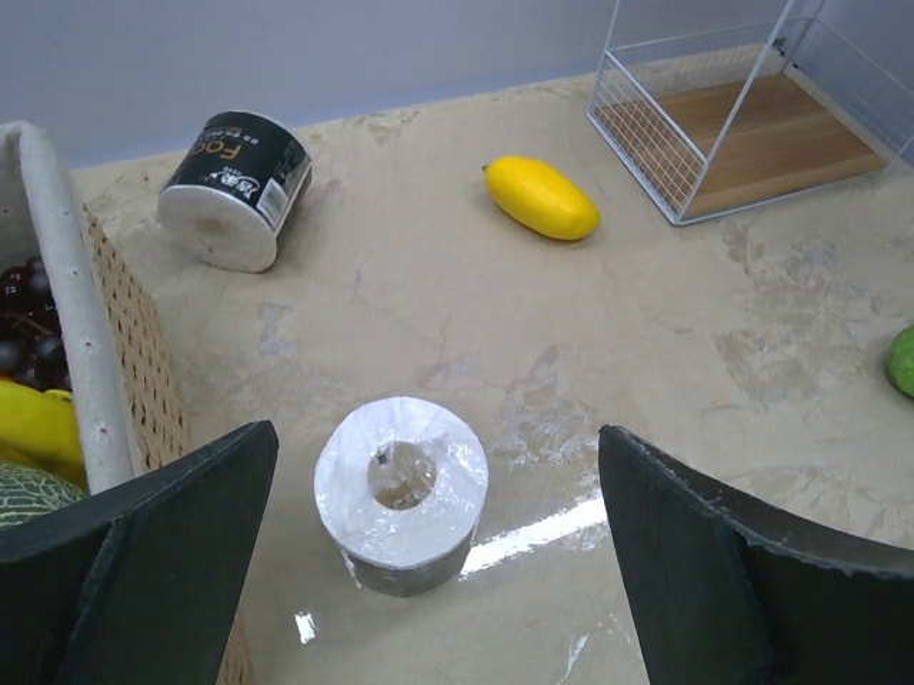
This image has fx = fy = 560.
Q: Is the roll at <402, 474> at a distance of less than 8 centimetres from the tips of the gripper fingers? (Y/N)
A: N
Q: what's the forward distance to the fruit box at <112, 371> from the fingertips along the approach axis
A: approx. 8.9 centimetres
Q: Which direction and how far sideways to align the fingertips with the fruit box?
A: left 16.2 centimetres
